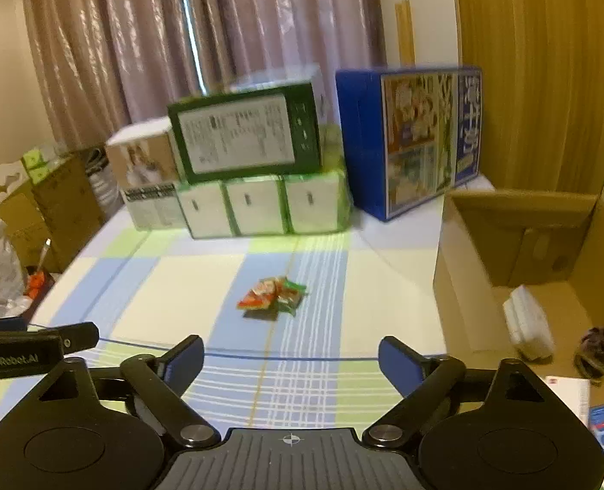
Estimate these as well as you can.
the cardboard box at 519,224 observed depth (cm) ... 28.9
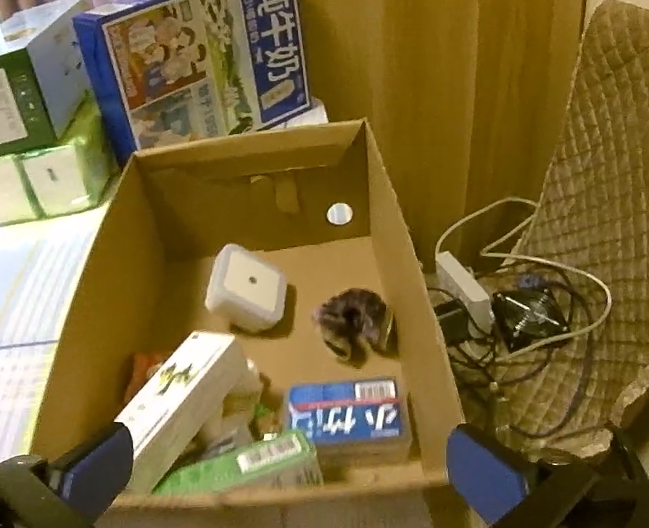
the spot at 78,401 observed depth (cm) ... 29.7
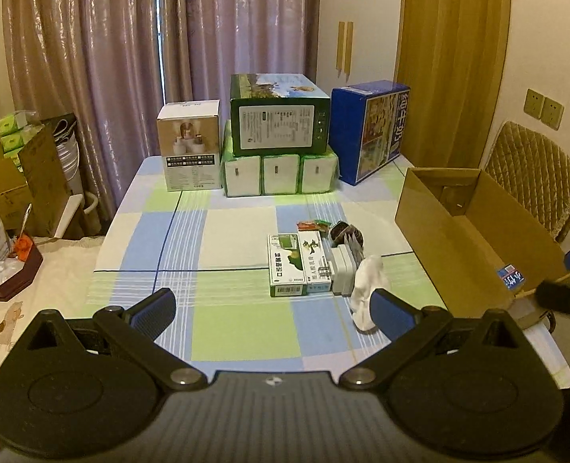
the white box at 189,147 observed depth (cm) ... 60.2
